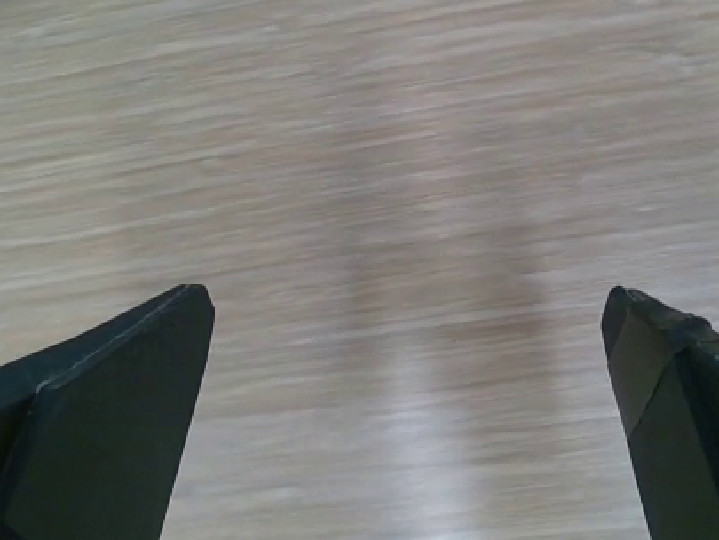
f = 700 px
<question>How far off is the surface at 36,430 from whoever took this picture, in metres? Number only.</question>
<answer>0.088</answer>
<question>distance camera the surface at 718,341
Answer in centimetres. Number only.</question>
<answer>11.3</answer>
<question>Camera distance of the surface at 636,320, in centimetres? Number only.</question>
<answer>13.3</answer>
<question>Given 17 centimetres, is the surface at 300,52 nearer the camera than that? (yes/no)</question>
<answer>No</answer>
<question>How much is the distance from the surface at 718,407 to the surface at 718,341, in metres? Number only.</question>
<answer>0.021</answer>
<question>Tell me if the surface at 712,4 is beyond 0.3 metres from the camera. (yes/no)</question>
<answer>No</answer>
